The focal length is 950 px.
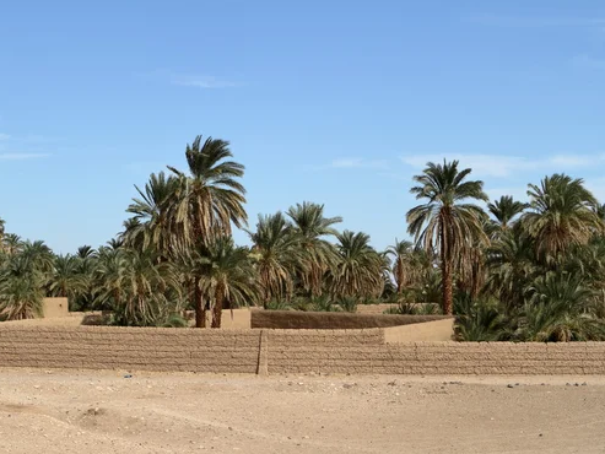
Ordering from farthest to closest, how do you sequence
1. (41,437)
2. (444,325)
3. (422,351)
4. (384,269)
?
(384,269) → (444,325) → (422,351) → (41,437)

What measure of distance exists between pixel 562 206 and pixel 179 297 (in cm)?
1567

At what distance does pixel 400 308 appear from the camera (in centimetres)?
4176

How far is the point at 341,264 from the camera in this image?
190ft

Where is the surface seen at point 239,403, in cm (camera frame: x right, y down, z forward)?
(-153, 430, 2305)

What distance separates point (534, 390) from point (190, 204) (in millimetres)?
16319

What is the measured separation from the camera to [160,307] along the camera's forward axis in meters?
35.6

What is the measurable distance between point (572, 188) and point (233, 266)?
14.2m

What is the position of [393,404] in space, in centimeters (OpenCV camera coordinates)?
(223, 436, 2327)

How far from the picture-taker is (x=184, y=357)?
2799cm

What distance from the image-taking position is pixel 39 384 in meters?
24.9

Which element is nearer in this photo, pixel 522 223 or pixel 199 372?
pixel 199 372

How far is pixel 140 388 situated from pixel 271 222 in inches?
985

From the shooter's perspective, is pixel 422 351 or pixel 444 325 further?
pixel 444 325

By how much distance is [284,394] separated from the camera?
24.1m

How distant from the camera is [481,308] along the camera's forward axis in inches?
1348

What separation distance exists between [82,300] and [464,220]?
885 inches

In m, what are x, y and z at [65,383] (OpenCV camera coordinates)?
(-6.33, 4.18, 25.12)

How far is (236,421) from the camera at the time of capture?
69.3ft

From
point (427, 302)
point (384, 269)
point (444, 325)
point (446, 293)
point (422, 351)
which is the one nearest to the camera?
point (422, 351)

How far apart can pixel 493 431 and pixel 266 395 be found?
6015 mm

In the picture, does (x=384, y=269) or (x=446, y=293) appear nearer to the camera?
(x=446, y=293)

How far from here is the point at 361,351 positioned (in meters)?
27.4
